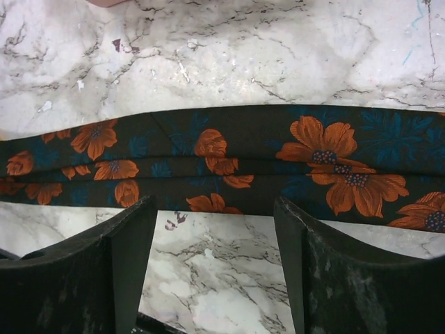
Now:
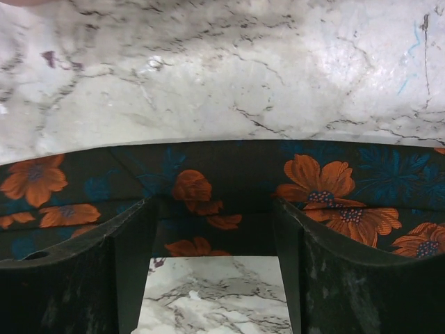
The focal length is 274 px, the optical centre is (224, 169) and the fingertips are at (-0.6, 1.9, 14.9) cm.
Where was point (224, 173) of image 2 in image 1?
[238, 134]
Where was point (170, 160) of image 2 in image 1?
[196, 121]
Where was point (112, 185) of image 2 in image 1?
[150, 143]
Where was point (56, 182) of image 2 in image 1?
[110, 139]
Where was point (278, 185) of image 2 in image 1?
[284, 143]
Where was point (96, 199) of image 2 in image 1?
[137, 155]
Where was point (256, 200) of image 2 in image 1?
[267, 160]
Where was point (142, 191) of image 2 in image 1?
[172, 148]
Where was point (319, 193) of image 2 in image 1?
[322, 152]
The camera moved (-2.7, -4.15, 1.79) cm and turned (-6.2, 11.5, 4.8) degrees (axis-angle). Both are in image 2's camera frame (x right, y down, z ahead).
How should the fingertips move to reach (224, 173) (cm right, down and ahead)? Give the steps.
Same point in image 1: (238, 134)
Lens distortion: small
Corrected for the turn = (238, 134) rotated by (6.2, -11.5, -4.8) degrees = (178, 104)
Parallax in y = 104 - 173 = -69 px
Pixels from centre = 104 - 169 = -65 px
Depth = (focal length * move down - pixels from centre * move ahead) / parallax = (274 * (-4.15) - (-65) * 1.79) / (-69) = (-1137.1 - (-116.35)) / (-69) = -1020.75 / (-69) = 14.8 cm
Right of the camera = (x - centre x) * depth / focal length = (224 - 224) * 14.8 / 274 = 0.0 cm
Down from the camera = (y - centre y) * depth / focal length = (173 - 169) * 14.8 / 274 = 0.2 cm
Offset = (right, down, depth) - fingertips = (0.0, 0.2, 14.8) - (-0.6, 1.9, 14.9) = (0.6, -1.7, -0.1) cm
Between the fingers? maybe
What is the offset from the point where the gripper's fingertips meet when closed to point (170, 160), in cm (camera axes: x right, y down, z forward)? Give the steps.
Same point in image 1: (196, 121)
Lens distortion: small
Corrected for the turn = (196, 121) rotated by (6.2, -11.5, -4.8) degrees = (131, 92)
Parallax in y = 92 - 160 = -68 px
Pixels from centre = 92 - 169 = -77 px
Depth = (focal length * move down - pixels from centre * move ahead) / parallax = (274 * (-4.15) - (-77) * 1.79) / (-68) = (-1137.1 - (-137.83)) / (-68) = -999.27 / (-68) = 14.7 cm
Right of the camera = (x - centre x) * depth / focal length = (170 - 224) * 14.7 / 274 = -2.9 cm
Down from the camera = (y - centre y) * depth / focal length = (160 - 169) * 14.7 / 274 = -0.5 cm
Offset = (right, down, depth) - fingertips = (-2.9, -0.5, 14.7) - (-0.6, 1.9, 14.9) = (-2.3, -2.4, -0.2) cm
Between the fingers? no
